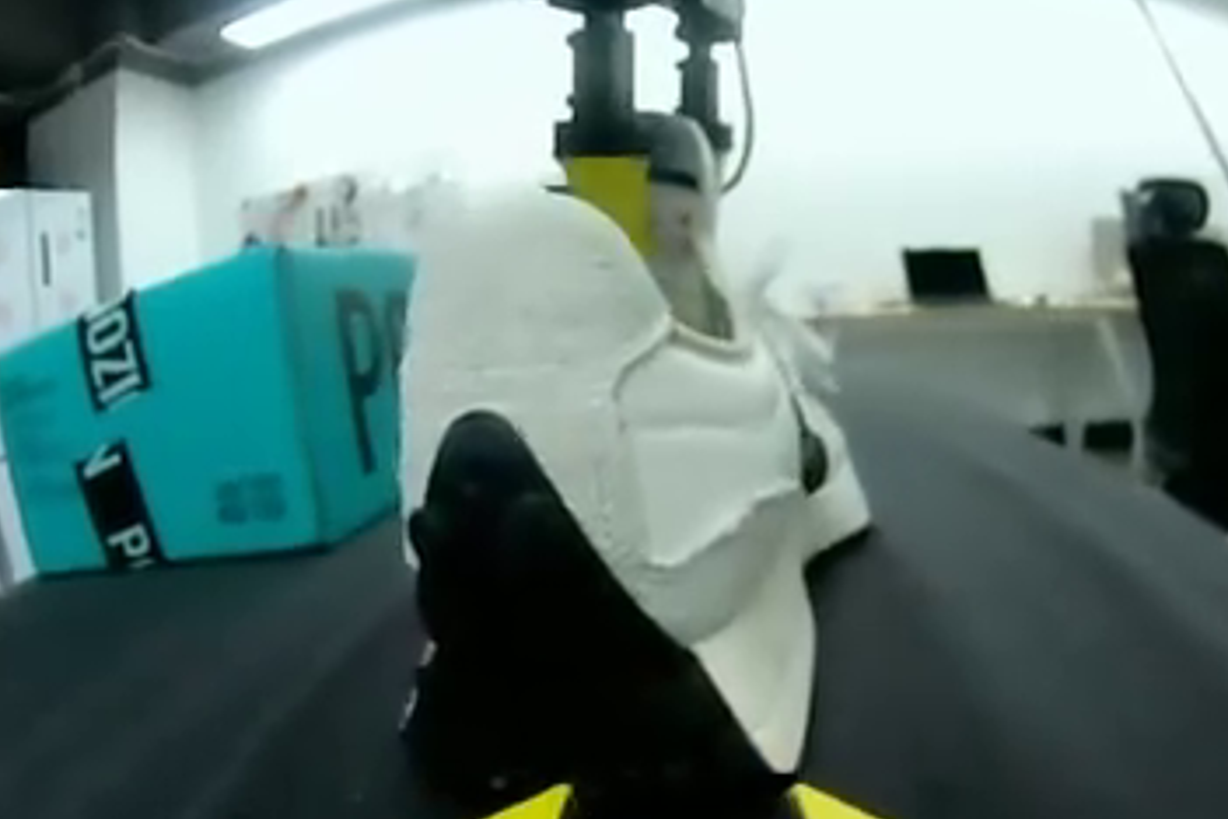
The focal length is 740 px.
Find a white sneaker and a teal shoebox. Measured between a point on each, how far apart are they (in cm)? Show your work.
White sneaker: pixel (627, 484), depth ~ 12.7 cm
Teal shoebox: pixel (215, 414), depth ~ 33.0 cm
Gap across the image ~ 24.3 cm
Depth gap = 33.0 - 12.7 = 20.3 cm
Distance = sqrt(gap across the image**2 + depth gap**2) = sqrt(24.3**2 + 20.3**2) = 31.7 cm
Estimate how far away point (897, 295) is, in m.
2.96
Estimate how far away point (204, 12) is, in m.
2.32
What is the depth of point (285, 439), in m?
0.33
